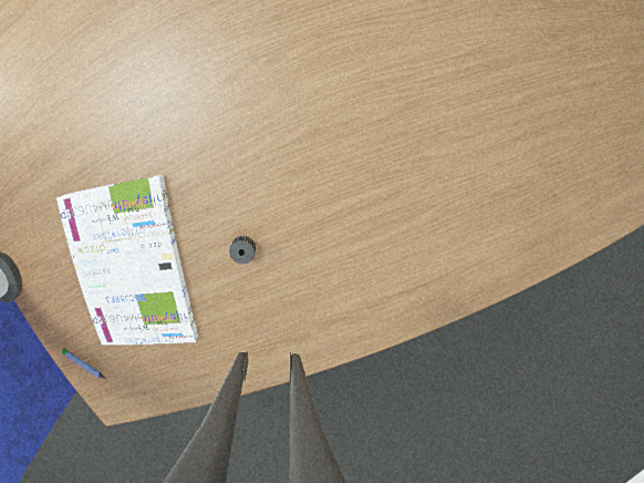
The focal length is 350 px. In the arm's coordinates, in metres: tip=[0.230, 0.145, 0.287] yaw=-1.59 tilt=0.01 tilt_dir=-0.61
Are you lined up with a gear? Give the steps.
Gear: at (241, 254)
Going straight down, the gripper lands at: (282, 213)
Gap right in the image ≈ -0.050 m
Gap up in the image ≈ -0.049 m
Image right, in the arm's axes = (cos(yaw), sin(yaw)) = (cos(-1.59), sin(-1.59)) = (-0.019, -1.000)
Image up, in the arm's axes = (-sin(yaw), cos(yaw)) = (1.000, -0.019)
Move = gap right × image right + gap up × image up = -0.050 × (-0.019, -1.000) + (-0.049) × (1.000, -0.019) = (-0.048, 0.051) m
Goal = tip + move = (0.230, 0.145) + (-0.048, 0.051) = (0.182, 0.196) m
Distance to move = √((-0.048)² + 0.051²) = 0.070 m
Lined up (within 0.02 m)? 0.070 ≥ 0.02, so no
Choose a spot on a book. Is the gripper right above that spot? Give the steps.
Book: at (128, 263)
Going straight down, the gripper lands at: (282, 213)
Gap right in the image ≈ -0.209 m
Gap up in the image ≈ -0.062 m
Image right, in the arm's axes = (cos(yaw), sin(yaw)) = (cos(-1.59), sin(-1.59)) = (-0.019, -1.000)
Image up, in the arm's axes = (-sin(yaw), cos(yaw)) = (1.000, -0.019)
Move = gap right × image right + gap up × image up = -0.209 × (-0.019, -1.000) + (-0.062) × (1.000, -0.019) = (-0.058, 0.210) m
Goal = tip + move = (0.230, 0.145) + (-0.058, 0.210) = (0.172, 0.355) m
Distance to move = √((-0.058)² + 0.210²) = 0.218 m
Lined up (within 0.02 m)? 0.218 ≥ 0.02, so no
